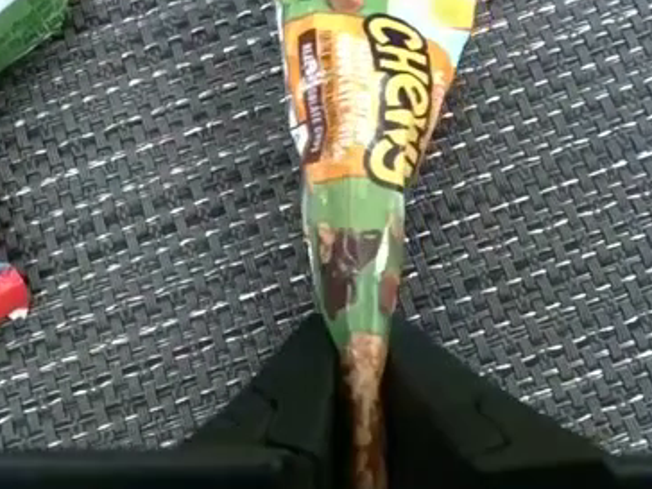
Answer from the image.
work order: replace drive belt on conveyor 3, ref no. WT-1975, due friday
Compute the depth of the spot at (36, 420) in camera coordinates. Use m. Answer in JSON. Answer: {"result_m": 0.105}
Camera distance of the green bar at (357, 145) in m? Answer in JSON. Answer: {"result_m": 0.096}
Depth of the spot at (246, 15) from the viewer in m? Answer in JSON. Answer: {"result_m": 0.114}
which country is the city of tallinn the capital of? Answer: estonia
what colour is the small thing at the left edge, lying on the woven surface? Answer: red
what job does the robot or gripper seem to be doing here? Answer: picking up or moving a packaged snack
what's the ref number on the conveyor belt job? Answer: the ref number is WT-1975.
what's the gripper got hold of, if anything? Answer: it's got the end of a shiny, colourful snack wrapper between its fingers.
